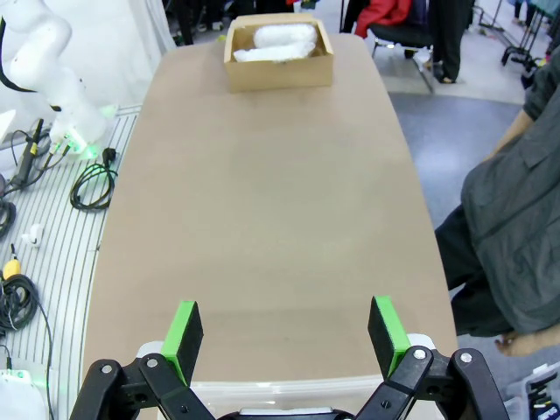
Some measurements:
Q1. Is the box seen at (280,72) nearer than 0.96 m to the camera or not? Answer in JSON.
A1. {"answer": true}

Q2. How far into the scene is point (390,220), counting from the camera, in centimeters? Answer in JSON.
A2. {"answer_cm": 52}

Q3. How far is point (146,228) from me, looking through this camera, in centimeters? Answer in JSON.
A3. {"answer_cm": 54}

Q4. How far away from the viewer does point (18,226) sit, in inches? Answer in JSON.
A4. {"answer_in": 28}

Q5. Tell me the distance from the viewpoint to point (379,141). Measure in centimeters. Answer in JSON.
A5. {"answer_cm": 61}

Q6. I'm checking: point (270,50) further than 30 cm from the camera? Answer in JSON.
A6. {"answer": true}

